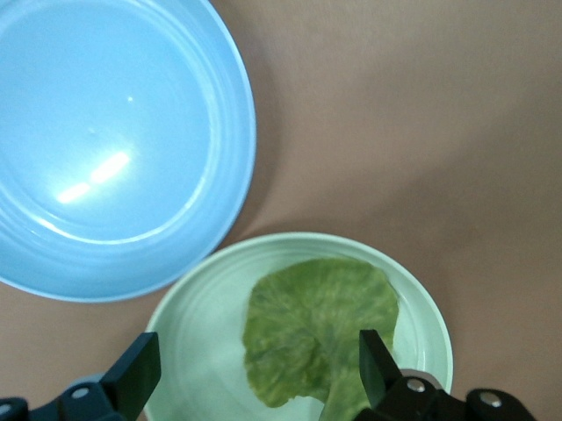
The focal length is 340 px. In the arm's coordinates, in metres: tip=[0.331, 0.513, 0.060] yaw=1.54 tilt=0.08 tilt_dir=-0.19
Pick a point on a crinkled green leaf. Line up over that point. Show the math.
Crinkled green leaf: pixel (309, 309)
Going straight down, the gripper lands at: (265, 294)
Offset right in the image ≈ 0.026 m
Offset up in the image ≈ -0.010 m
Image right, in the arm's axes = (cos(yaw), sin(yaw)) = (cos(1.54), sin(1.54)) = (0.031, 1.000)
Image up, in the arm's axes = (-sin(yaw), cos(yaw)) = (-1.000, 0.031)
Move = offset right * image right + offset up * image up = 0.026 * (0.031, 1.000) + (-0.010) * (-1.000, 0.031) = (0.011, 0.026) m
Target = tip + move = (0.331, 0.513) + (0.011, 0.026) = (0.342, 0.539) m
Length of the move = sqrt(0.011^2 + 0.026^2) = 0.028 m
Already lined up (within 0.02 m)? 0.028 >= 0.02, so no
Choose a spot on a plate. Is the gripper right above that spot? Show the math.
Plate: pixel (127, 114)
Going straight down, the gripper lands at: (265, 294)
Offset right in the image ≈ -0.078 m
Offset up in the image ≈ 0.109 m
Image right, in the arm's axes = (cos(yaw), sin(yaw)) = (cos(1.54), sin(1.54)) = (0.031, 1.000)
Image up, in the arm's axes = (-sin(yaw), cos(yaw)) = (-1.000, 0.031)
Move = offset right * image right + offset up * image up = -0.078 * (0.031, 1.000) + 0.109 * (-1.000, 0.031) = (-0.111, -0.075) m
Target = tip + move = (0.331, 0.513) + (-0.111, -0.075) = (0.220, 0.438) m
Length of the move = sqrt((-0.111)^2 + (-0.075)^2) = 0.134 m
Lined up (within 0.02 m)? 0.134 >= 0.02, so no
